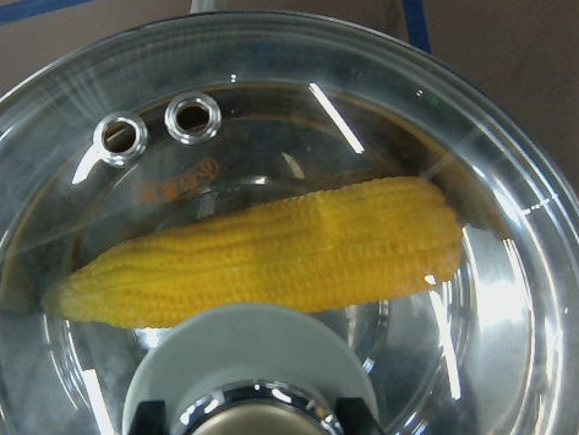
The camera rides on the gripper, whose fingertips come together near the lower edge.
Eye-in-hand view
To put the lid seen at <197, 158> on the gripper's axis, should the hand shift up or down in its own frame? Up
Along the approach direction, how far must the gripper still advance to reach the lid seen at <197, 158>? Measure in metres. 0.107 m
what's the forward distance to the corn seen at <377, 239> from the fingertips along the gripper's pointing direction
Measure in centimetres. 6.7 cm
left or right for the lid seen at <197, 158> Left
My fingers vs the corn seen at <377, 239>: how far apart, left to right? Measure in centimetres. Right 5.5 cm
